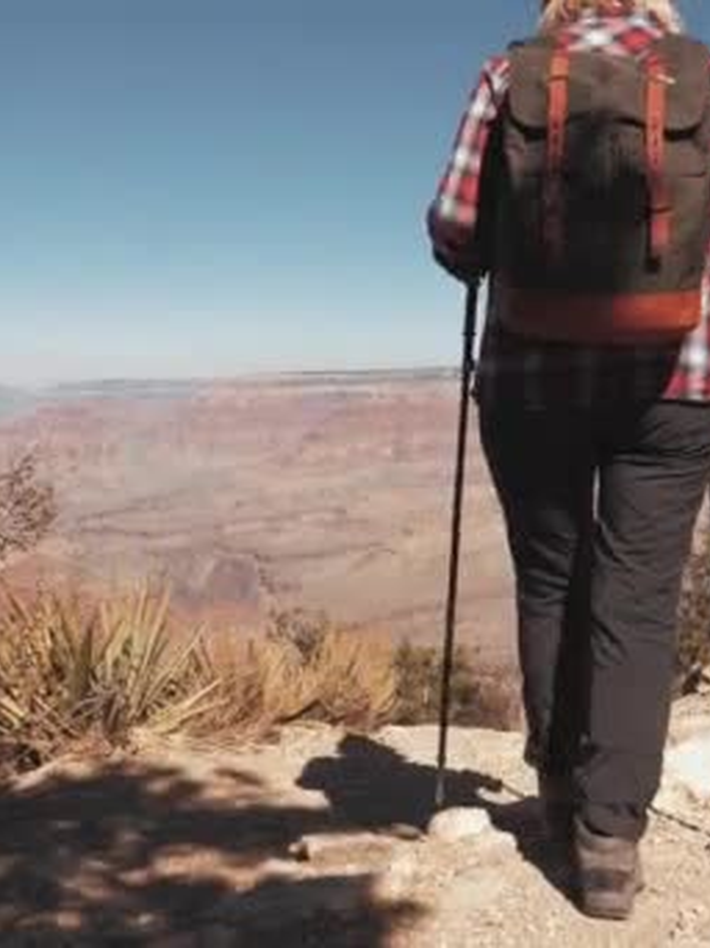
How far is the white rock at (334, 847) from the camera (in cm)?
322.7
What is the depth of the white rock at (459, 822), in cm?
305.5
